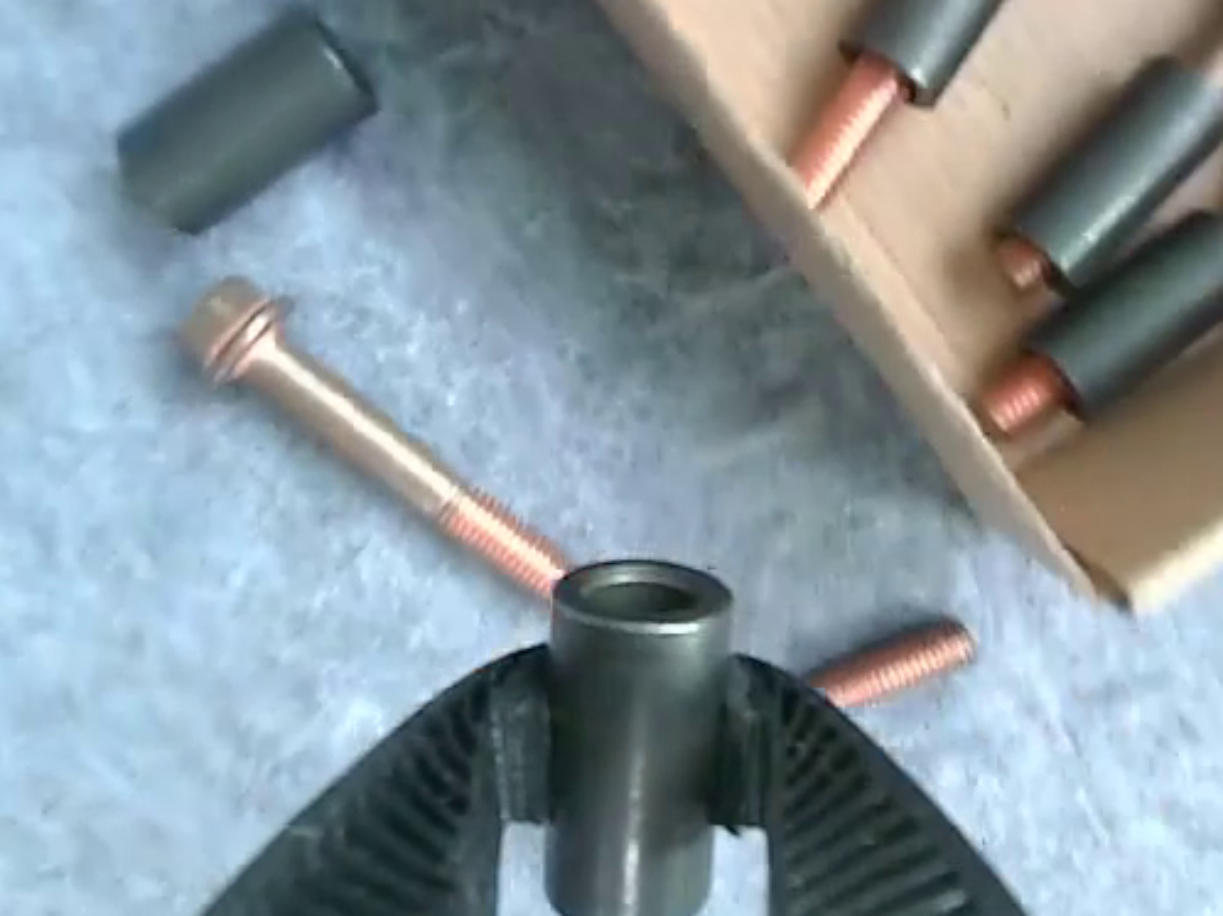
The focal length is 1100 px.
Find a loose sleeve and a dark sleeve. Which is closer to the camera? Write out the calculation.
Loose sleeve: at (246, 121), depth: about 15.9 cm
Dark sleeve: at (639, 742), depth: about 11.0 cm
Comparison: 11.0 < 15.9
Answer: dark sleeve
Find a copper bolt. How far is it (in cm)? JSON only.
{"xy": [376, 443], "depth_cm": 17.6}
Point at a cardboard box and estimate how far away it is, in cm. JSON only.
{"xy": [914, 352], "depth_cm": 13.9}
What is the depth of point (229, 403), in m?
0.182
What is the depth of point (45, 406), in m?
0.179
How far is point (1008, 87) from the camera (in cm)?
18.0
